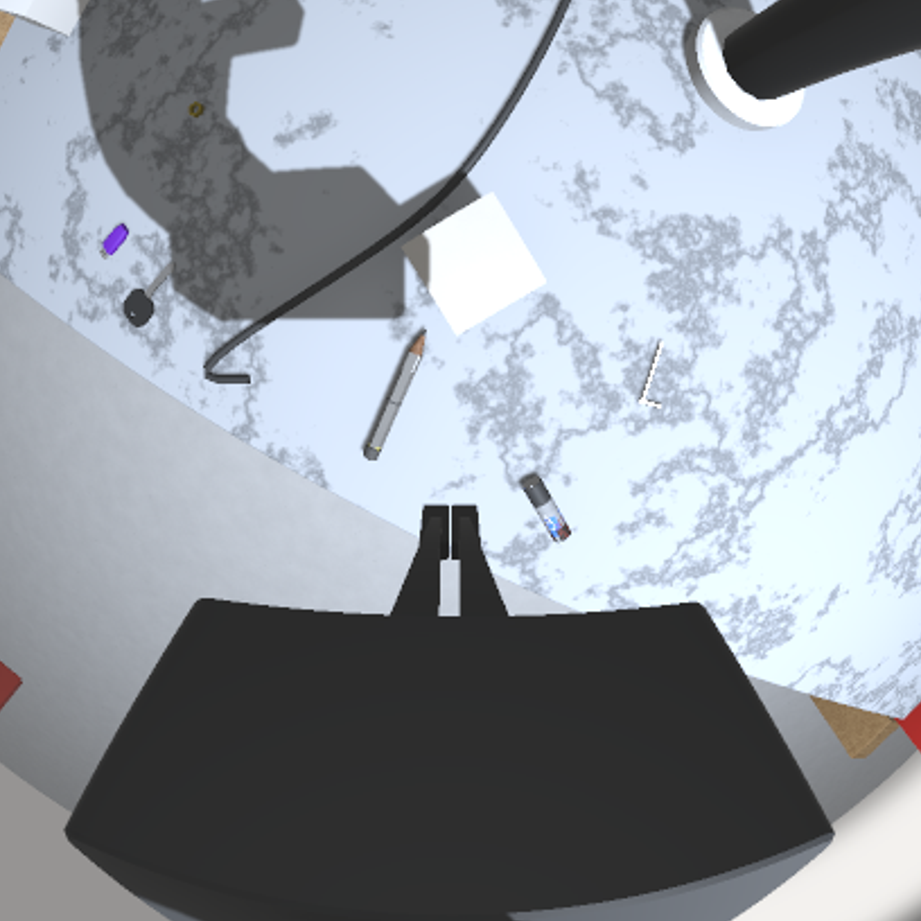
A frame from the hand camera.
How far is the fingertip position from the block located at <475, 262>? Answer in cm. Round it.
13
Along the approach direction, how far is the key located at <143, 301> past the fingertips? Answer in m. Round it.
0.16
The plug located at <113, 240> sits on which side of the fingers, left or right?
left
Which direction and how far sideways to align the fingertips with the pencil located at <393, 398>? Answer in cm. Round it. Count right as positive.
-4
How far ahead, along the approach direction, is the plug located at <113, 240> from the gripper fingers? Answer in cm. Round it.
16
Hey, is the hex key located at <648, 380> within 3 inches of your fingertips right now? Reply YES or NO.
NO.
